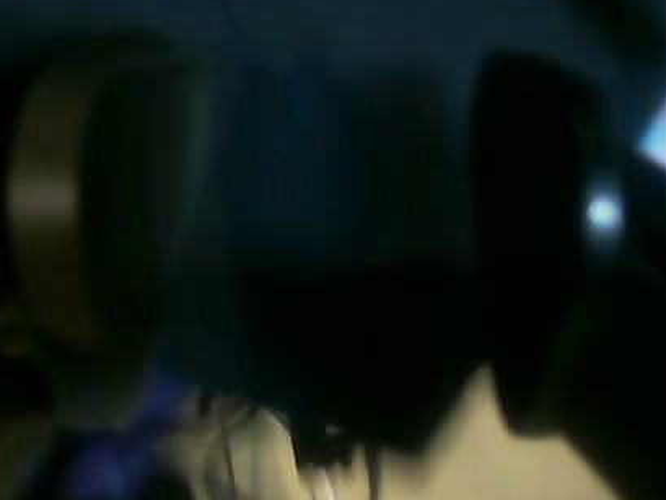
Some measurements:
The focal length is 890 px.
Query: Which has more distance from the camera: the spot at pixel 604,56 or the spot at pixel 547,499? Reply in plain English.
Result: My answer is the spot at pixel 547,499.
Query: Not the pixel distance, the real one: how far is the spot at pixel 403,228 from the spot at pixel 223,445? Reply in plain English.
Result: Around 50 millimetres.
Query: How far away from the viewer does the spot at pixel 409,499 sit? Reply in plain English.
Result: Estimated at 158 millimetres.
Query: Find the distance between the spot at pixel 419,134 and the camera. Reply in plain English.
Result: Around 145 millimetres.
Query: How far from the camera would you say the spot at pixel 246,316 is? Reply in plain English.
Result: It's about 147 millimetres away.
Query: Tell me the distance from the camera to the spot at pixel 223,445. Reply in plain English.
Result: 157 millimetres or so.
